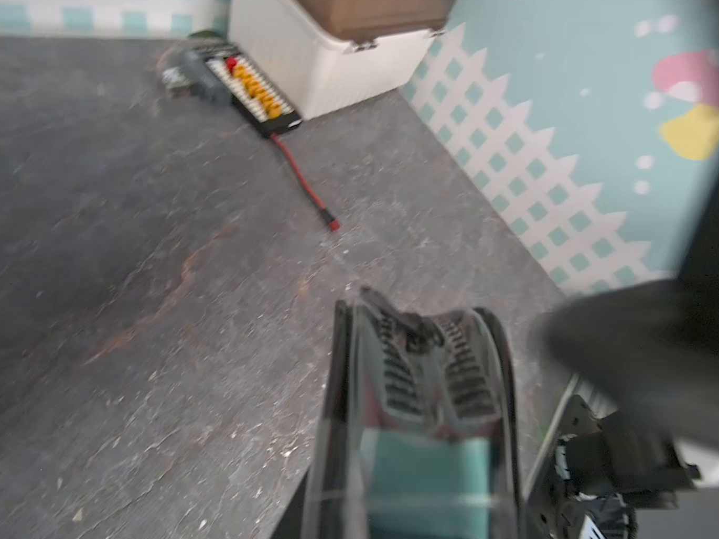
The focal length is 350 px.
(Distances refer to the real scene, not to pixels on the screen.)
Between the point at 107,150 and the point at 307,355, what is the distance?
28.2 cm

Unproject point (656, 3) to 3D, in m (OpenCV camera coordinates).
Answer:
(0.401, -0.338, 0.421)

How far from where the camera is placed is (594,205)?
22.27 inches

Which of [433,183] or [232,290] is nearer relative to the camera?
[232,290]

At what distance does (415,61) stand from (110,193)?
53.6cm

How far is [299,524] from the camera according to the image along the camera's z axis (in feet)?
0.22

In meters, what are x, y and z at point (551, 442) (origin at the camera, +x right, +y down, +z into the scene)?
(0.254, 0.213, 0.440)

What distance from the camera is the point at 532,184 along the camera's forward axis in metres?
0.63

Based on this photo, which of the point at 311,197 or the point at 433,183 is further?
the point at 433,183

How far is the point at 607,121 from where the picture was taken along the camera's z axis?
0.51 metres

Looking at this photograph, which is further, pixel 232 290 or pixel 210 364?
pixel 232 290

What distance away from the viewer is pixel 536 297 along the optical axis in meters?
0.58

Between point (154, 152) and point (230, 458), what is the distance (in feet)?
1.01

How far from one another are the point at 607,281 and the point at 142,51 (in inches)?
30.97

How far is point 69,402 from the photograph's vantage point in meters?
0.29

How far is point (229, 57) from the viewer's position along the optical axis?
0.51 meters

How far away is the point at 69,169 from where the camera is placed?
0.37m
